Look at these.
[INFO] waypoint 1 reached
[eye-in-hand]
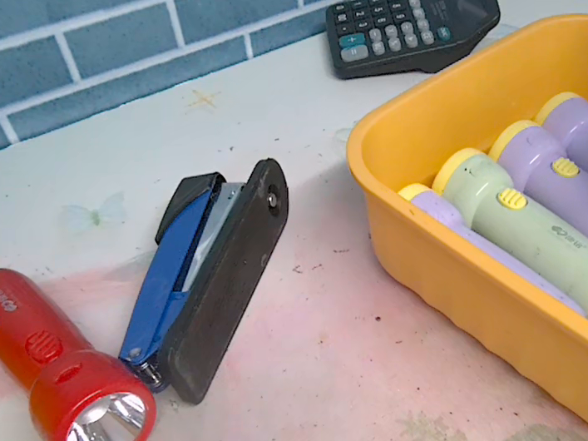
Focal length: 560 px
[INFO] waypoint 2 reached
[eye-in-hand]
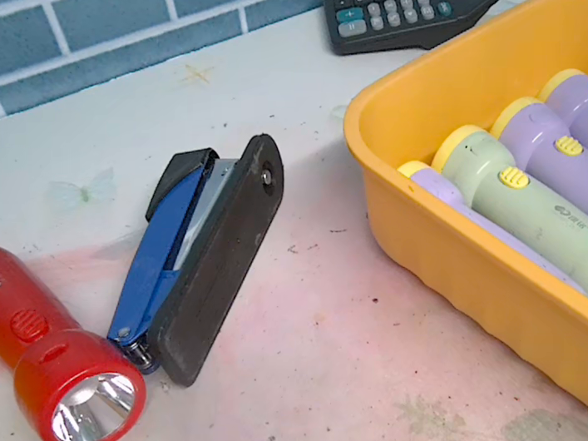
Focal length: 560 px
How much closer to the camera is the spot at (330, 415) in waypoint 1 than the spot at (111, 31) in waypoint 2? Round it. 26 cm.
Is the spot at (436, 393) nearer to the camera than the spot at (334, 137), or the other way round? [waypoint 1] The spot at (436, 393).
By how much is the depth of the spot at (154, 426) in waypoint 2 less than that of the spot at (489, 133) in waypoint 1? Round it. 10 cm.
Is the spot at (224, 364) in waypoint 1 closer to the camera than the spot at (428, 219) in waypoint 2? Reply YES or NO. NO.
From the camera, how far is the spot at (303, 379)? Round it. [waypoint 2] Approx. 28 cm.
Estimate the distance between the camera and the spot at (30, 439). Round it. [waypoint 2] Approx. 28 cm.
